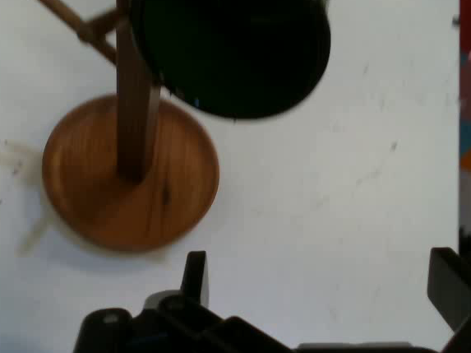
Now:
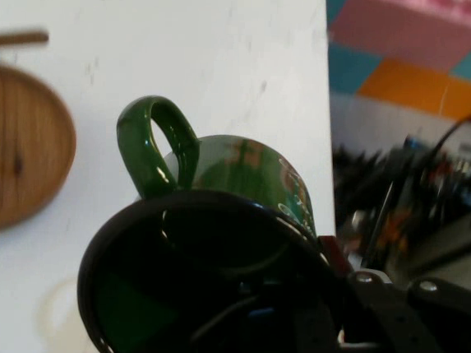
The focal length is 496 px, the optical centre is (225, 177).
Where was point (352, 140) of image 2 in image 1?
hidden
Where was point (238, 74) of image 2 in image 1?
[369, 133]
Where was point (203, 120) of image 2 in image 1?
[333, 173]
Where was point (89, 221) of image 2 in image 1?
[221, 256]
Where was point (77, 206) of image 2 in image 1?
[212, 239]
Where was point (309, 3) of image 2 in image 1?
[443, 72]
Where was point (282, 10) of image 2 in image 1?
[415, 76]
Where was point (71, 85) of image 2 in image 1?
[214, 126]
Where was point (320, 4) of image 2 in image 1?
[454, 74]
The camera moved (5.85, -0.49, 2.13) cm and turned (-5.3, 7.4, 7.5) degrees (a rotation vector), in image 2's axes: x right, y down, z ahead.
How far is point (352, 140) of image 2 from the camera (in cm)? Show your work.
Same point in image 1: hidden, so can't triangulate
Estimated depth ~ 122.9 cm
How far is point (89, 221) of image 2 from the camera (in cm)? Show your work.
Same point in image 1: (221, 256)
Lens distortion: small
Without the rotation = (221, 256) rotated by (5.3, -7.4, -7.5) degrees = (164, 214)
Disparity in x = 164 - 89 = 75 px
Pixels from centre = 164 - 225 = -61 px
Depth = (focal length * move right - pixels from centre * move ahead) / disparity = (496 * 5.85 - (-61) * 2.13) / 75 = (2901.6 - (-129.93)) / 75 = 3031.53 / 75 = 40.4 cm
